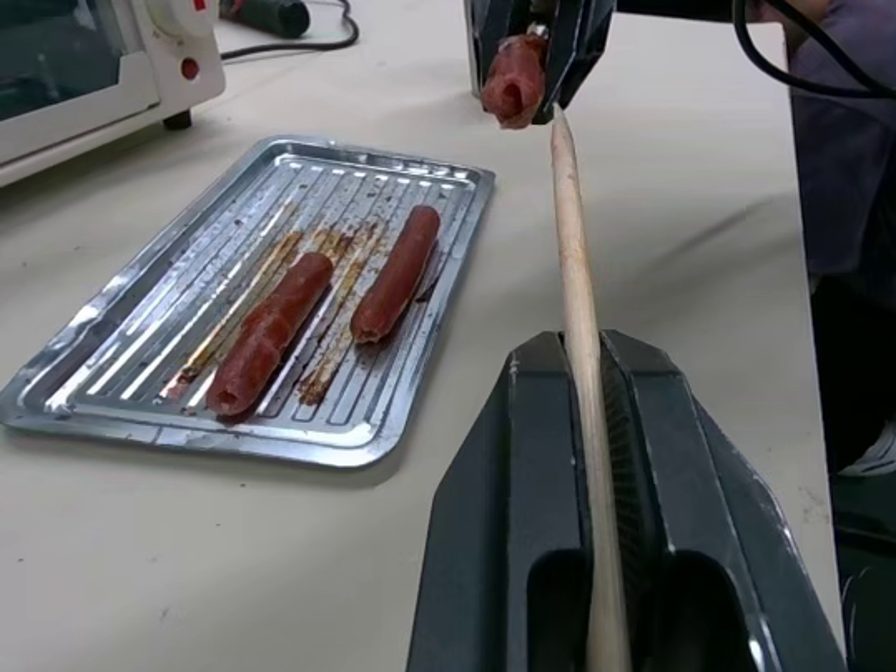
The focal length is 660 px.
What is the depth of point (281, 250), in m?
0.30
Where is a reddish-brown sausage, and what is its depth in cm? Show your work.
Location: (516, 87)
Opposite edges: (501, 125), (533, 35)
Apparent size = sqrt((533 - 501)^2 + (125 - 35)^2) = 96 px
Physical size: about 2.4 cm
Distance = focal length * physical size / apparent size = 660 * 2.4 / 96 = 16.5 cm
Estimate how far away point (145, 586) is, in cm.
17.4
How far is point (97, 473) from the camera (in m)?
0.21
